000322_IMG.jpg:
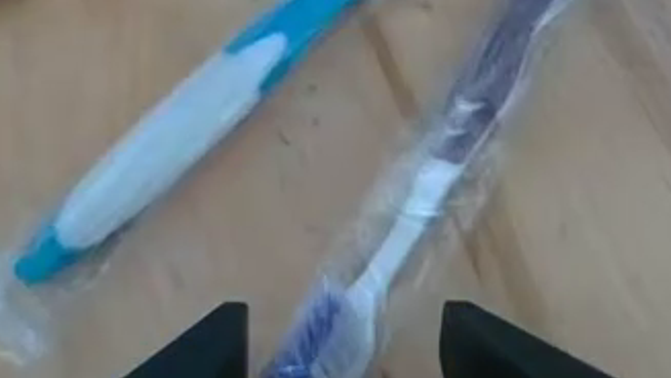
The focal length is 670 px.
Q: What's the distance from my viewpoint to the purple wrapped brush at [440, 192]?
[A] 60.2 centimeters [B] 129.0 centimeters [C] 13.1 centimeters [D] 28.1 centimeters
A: C
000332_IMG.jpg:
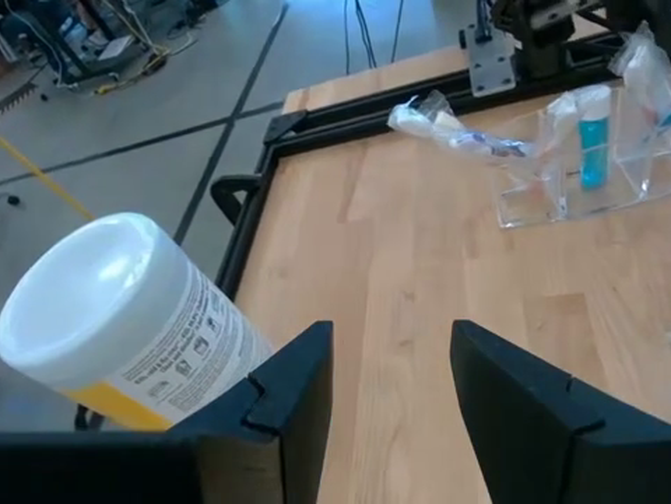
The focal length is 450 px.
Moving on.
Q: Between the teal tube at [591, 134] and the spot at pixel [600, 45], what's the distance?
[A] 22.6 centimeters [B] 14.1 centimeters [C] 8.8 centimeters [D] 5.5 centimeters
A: A
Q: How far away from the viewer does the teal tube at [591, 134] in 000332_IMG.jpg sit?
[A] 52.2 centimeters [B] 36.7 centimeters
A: B
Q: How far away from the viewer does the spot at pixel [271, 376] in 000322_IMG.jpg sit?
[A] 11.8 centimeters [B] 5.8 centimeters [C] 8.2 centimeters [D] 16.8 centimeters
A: A
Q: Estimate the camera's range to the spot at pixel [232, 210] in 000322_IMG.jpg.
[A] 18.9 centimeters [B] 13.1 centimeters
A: B
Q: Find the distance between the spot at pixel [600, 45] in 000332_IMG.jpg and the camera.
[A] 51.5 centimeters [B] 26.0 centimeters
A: A
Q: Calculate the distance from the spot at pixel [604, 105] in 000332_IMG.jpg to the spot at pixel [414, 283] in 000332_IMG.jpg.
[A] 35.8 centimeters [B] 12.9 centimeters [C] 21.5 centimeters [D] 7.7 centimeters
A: C
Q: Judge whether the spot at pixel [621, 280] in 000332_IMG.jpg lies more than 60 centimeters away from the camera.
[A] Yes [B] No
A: B
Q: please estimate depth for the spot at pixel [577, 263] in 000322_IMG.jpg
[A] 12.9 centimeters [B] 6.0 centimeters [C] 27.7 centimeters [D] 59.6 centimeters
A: A
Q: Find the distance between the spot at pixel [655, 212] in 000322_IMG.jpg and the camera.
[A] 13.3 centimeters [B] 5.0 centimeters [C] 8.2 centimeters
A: A
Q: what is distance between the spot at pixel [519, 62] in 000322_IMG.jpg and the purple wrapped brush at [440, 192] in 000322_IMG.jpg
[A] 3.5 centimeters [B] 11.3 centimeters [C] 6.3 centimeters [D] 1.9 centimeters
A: A
